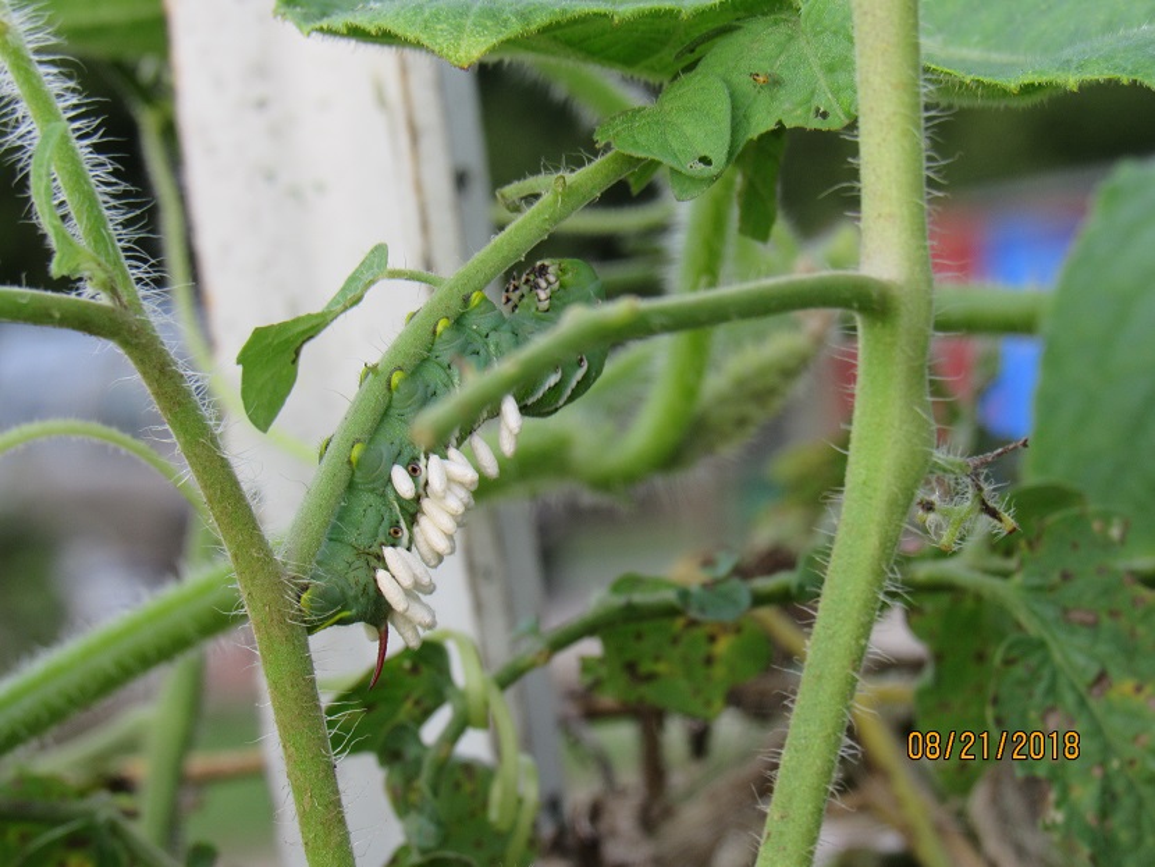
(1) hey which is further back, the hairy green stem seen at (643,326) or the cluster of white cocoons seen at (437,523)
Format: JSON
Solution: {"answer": "cluster of white cocoons"}
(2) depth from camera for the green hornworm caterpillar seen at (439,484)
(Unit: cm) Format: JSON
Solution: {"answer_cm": 23.9}
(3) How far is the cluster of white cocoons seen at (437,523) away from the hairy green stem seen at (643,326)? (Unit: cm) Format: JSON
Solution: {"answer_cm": 4.8}
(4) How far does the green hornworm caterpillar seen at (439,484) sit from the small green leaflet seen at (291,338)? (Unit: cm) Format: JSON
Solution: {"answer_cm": 3.4}
